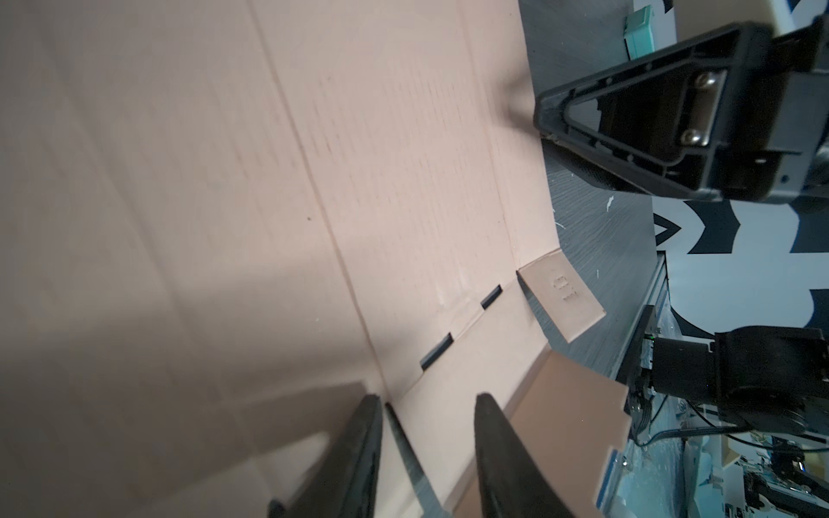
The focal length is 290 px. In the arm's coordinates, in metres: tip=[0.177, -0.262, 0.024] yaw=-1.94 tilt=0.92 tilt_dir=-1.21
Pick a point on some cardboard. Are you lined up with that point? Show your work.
Cardboard: at (274, 195)
Where the gripper would land if lowered vertically: (395, 401)
Gap right in the picture ≈ -0.044 m
Gap up in the picture ≈ 0.062 m
Picture right, in the arm's axes = (cos(yaw), sin(yaw)) = (cos(-1.94), sin(-1.94)) = (-0.361, -0.933)
Picture up, in the arm's axes = (-sin(yaw), cos(yaw)) = (0.933, -0.361)
Move = gap right * picture right + gap up * picture up = -0.044 * (-0.361, -0.933) + 0.062 * (0.933, -0.361) = (0.074, 0.019) m
Target = tip + move = (0.177, -0.262) + (0.074, 0.019) = (0.251, -0.243) m
Length of the move = sqrt(0.074^2 + 0.019^2) = 0.076 m
Lined up (within 0.02 m)? 0.076 >= 0.02, so no
